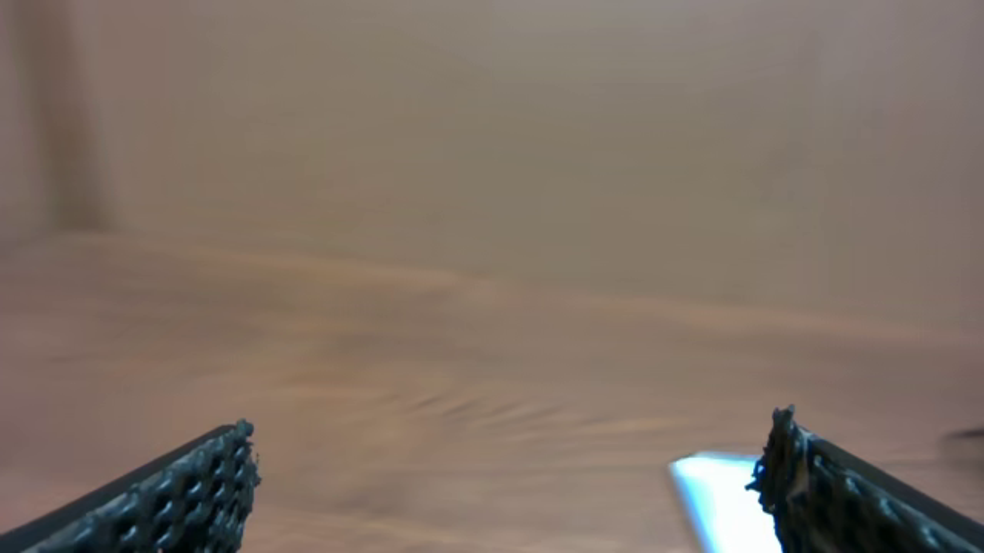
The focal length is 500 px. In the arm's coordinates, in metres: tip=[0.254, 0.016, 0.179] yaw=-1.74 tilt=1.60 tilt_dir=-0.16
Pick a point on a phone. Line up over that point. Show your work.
Phone: pixel (712, 475)
Spot straight below the gripper: below the picture
Gap right in the picture: about 0.175 m
Gap up in the picture: about 0.187 m
Picture right, in the arm's axes = (cos(yaw), sin(yaw)) = (cos(-1.74), sin(-1.74)) = (-0.168, -0.986)
Picture up, in the arm's axes = (-sin(yaw), cos(yaw)) = (0.986, -0.168)
Move = gap right * picture right + gap up * picture up = 0.175 * (-0.168, -0.986) + 0.187 * (0.986, -0.168) = (0.155, -0.204) m
Target = tip + move = (0.254, 0.016) + (0.155, -0.204) = (0.409, -0.188) m
Distance to move = sqrt(0.155^2 + (-0.204)^2) = 0.256 m
Lined up before the move (within 0.02 m)? 0.256 >= 0.02, so no
